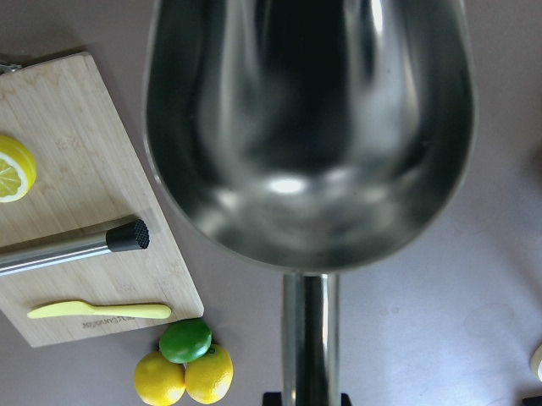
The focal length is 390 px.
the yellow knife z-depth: 477 mm
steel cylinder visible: YES
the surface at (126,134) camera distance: 384 mm
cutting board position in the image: (76,169)
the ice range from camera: Ice not visible
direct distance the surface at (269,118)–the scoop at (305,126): 13 mm
